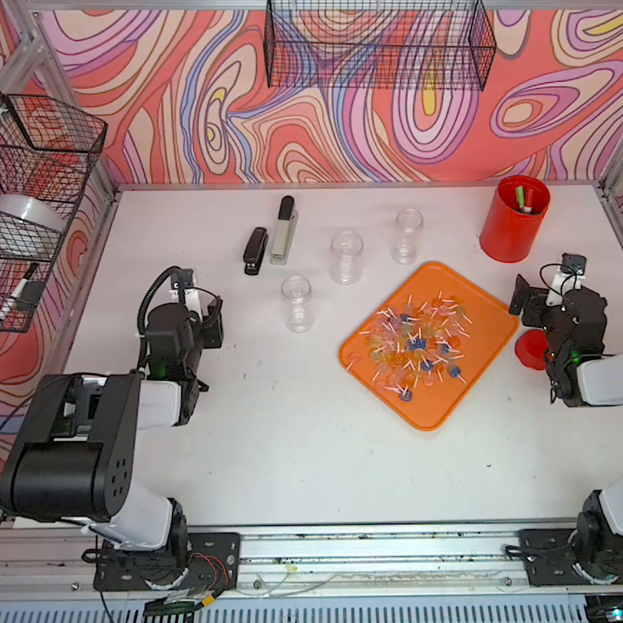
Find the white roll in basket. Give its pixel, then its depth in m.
(9, 223), 0.711 m
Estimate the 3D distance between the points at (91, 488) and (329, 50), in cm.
84.3
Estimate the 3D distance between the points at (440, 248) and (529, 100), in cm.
36.4
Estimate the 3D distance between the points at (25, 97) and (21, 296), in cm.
32.2
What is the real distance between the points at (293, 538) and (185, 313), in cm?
37.4
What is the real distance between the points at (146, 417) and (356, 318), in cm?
48.4
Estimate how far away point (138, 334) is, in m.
0.71
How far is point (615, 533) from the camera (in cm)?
63.6
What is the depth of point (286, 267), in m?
1.08
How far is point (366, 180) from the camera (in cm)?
125.6
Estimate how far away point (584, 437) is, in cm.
86.7
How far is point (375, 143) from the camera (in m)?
1.19
